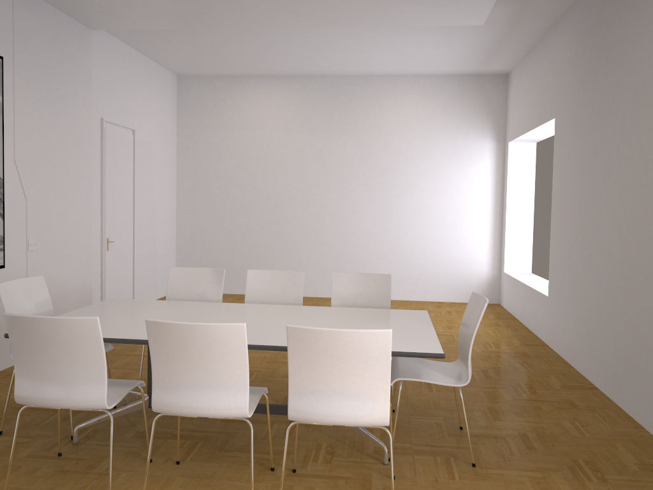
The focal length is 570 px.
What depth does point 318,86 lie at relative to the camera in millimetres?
8870

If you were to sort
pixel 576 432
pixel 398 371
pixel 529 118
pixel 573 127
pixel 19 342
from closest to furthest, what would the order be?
pixel 19 342 → pixel 398 371 → pixel 576 432 → pixel 573 127 → pixel 529 118

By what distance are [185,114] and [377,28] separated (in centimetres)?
392

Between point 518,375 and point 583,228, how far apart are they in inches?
57.0

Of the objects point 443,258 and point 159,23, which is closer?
point 159,23

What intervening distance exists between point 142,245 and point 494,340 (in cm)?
488

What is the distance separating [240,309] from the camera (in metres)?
4.00

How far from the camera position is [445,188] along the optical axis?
8743 mm

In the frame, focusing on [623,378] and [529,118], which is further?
[529,118]

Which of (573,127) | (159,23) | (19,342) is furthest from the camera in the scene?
(159,23)

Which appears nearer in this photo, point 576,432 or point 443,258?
point 576,432

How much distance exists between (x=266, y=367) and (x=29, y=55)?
353 cm

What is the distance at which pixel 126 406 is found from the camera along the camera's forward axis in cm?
360

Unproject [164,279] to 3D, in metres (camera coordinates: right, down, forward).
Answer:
(-2.52, 0.72, 8.79)

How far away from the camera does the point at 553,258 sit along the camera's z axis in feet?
19.7

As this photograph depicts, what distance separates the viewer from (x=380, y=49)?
7.34 m

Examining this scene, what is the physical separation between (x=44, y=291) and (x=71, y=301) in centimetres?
209

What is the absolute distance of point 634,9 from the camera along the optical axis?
4169 millimetres

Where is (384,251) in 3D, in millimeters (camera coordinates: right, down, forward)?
(907, 291, 8887)

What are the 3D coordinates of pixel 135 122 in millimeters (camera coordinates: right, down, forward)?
(-2584, -1500, 7648)

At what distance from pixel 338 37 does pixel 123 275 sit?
13.3 ft

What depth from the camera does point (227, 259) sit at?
916 centimetres

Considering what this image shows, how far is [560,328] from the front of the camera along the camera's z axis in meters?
5.72
